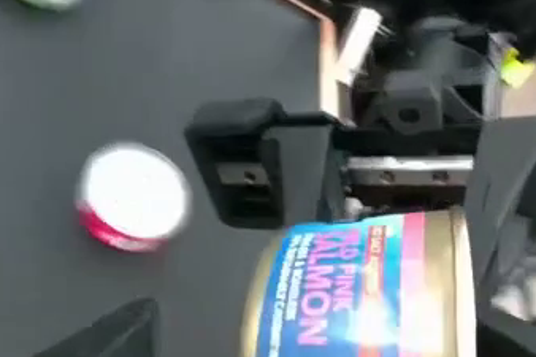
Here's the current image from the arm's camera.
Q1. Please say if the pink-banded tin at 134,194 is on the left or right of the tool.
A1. left

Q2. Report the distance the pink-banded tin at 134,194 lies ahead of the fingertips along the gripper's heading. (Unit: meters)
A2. 0.310

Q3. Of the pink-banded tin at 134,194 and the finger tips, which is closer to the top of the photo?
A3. the pink-banded tin at 134,194

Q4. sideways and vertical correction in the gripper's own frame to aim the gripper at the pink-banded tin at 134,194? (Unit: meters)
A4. 0.105 to the left; 0.055 down

